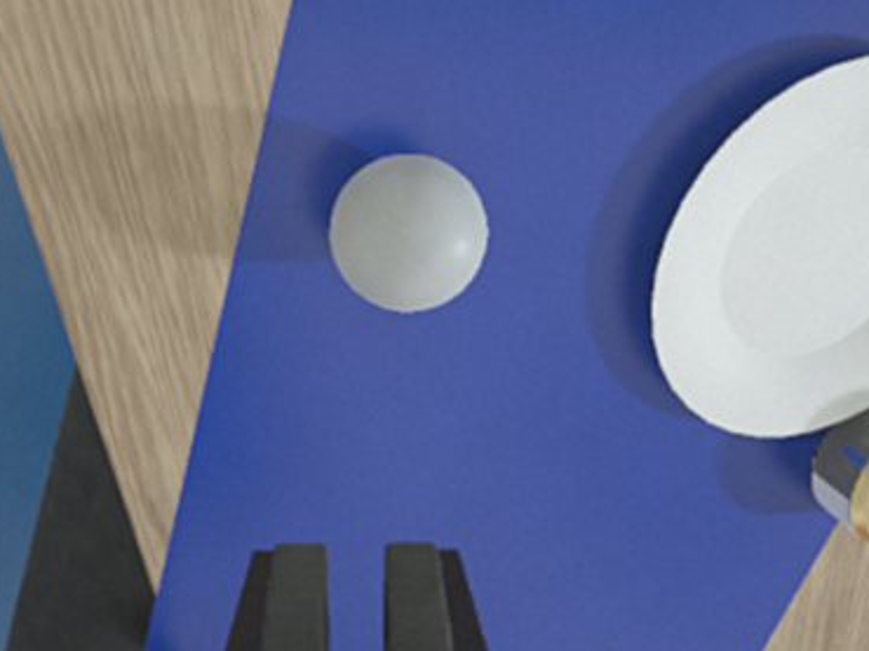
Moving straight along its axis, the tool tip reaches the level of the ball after sixteen centimetres.
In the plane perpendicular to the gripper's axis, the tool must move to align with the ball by two centimetres right and one centimetre up.
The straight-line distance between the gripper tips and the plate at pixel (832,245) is thirty-four centimetres.
